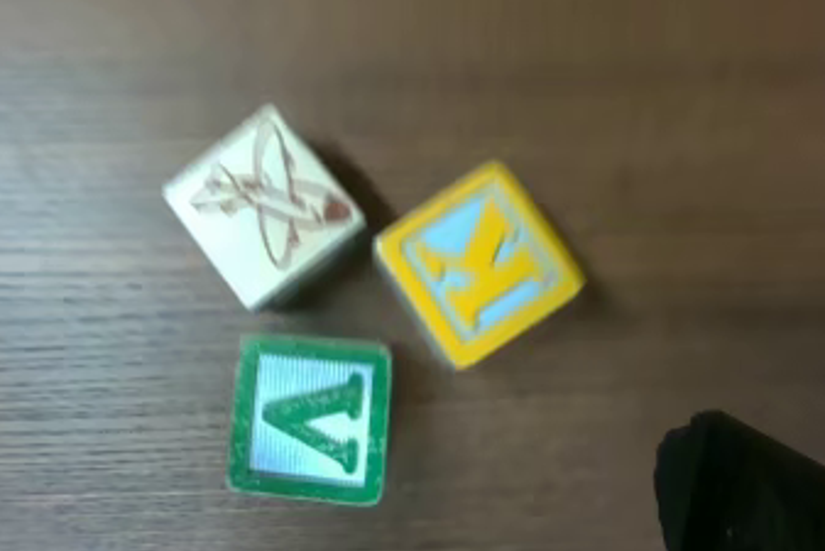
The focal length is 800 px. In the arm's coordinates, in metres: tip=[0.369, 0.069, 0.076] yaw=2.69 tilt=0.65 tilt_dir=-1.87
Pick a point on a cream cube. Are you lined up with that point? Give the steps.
Cream cube: at (258, 199)
Spot straight below the gripper: (327, 407)
Gap right in the image ≈ -0.014 m
Gap up in the image ≈ 0.040 m
Image right, in the arm's axes = (cos(yaw), sin(yaw)) = (cos(2.69), sin(2.69)) = (-0.900, 0.436)
Image up, in the arm's axes = (-sin(yaw), cos(yaw)) = (-0.436, -0.900)
Move = gap right × image right + gap up × image up = -0.014 × (-0.900, 0.436) + 0.040 × (-0.436, -0.900) = (-0.005, -0.042) m
Goal = tip + move = (0.369, 0.069) + (-0.005, -0.042) = (0.364, 0.027) m
Distance to move = √((-0.005)² + (-0.042)²) = 0.042 m
Lined up (within 0.02 m)? 0.042 ≥ 0.02, so no
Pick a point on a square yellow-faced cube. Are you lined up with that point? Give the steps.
Square yellow-faced cube: at (476, 258)
Spot straight below the gripper: (327, 407)
Gap right in the image ≈ 0.029 m
Gap up in the image ≈ 0.028 m
Image right, in the arm's axes = (cos(yaw), sin(yaw)) = (cos(2.69), sin(2.69)) = (-0.900, 0.436)
Image up, in the arm's axes = (-sin(yaw), cos(yaw)) = (-0.436, -0.900)
Move = gap right × image right + gap up × image up = 0.029 × (-0.900, 0.436) + 0.028 × (-0.436, -0.900) = (-0.038, -0.013) m
Goal = tip + move = (0.369, 0.069) + (-0.038, -0.013) = (0.331, 0.056) m
Distance to move = √((-0.038)² + (-0.013)²) = 0.040 m
Lined up (within 0.02 m)? 0.040 ≥ 0.02, so no
